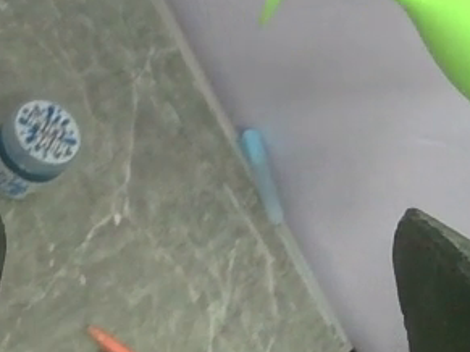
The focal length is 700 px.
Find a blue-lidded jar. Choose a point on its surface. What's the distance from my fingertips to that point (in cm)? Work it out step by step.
Where the fingertips would meet: pixel (195, 220), depth: about 14.9 cm
Blue-lidded jar: pixel (28, 154), depth: about 55.3 cm
Ahead = object depth - fingertip depth = 55.3 - 14.9 = 40.4 cm
Right of the fingertips: about -14.9 cm
Down from the fingertips: about -0.5 cm
Straight-line distance = sqrt(ahead^2 + right^2 + down^2) = sqrt(40.4^2 + (-14.9)^2 + (-0.5)^2) = 43.1 cm
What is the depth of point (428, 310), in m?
0.12
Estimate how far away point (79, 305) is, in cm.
59.8
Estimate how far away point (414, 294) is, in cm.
13.2
